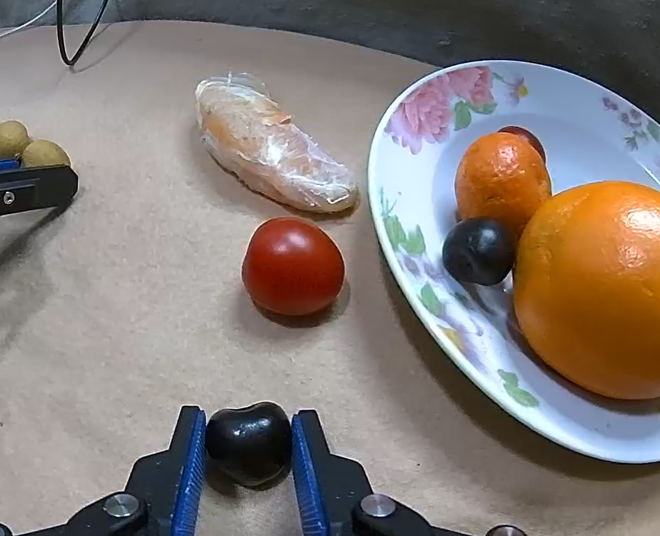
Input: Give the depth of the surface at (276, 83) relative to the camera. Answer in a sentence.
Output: In camera coordinates, the surface at (276, 83) has a depth of 8.7 inches.
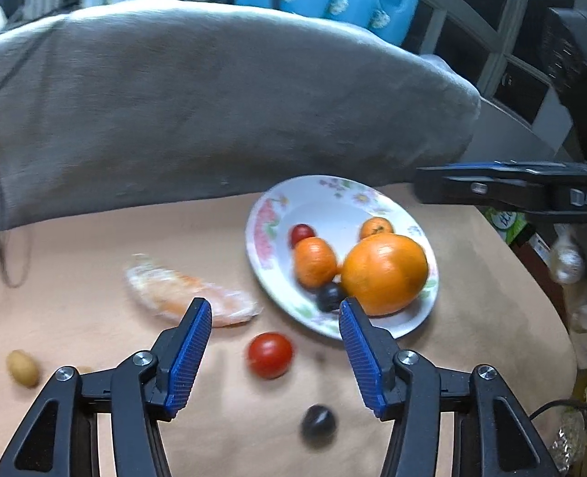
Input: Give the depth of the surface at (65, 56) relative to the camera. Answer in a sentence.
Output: In camera coordinates, the surface at (65, 56) has a depth of 4.6 inches.
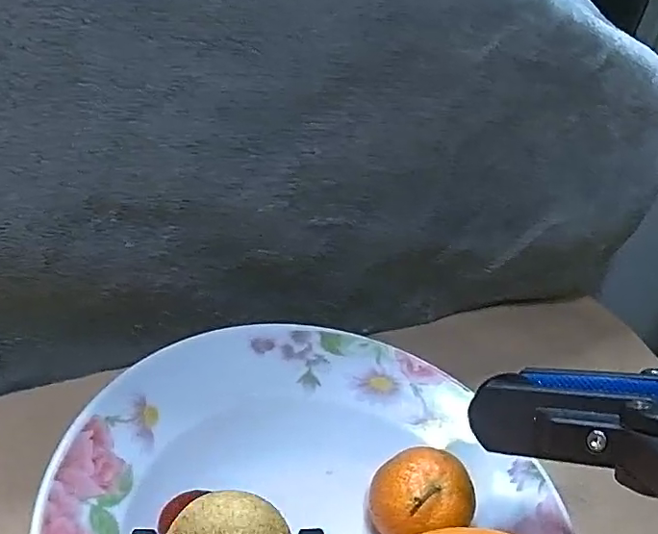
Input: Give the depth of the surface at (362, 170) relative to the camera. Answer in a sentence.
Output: In camera coordinates, the surface at (362, 170) has a depth of 8.7 inches.
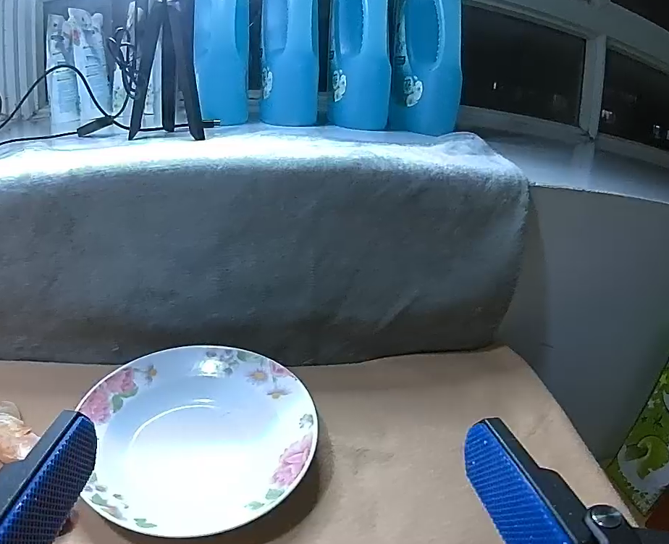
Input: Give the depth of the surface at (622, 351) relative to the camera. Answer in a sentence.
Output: In camera coordinates, the surface at (622, 351) has a depth of 19.3 inches.
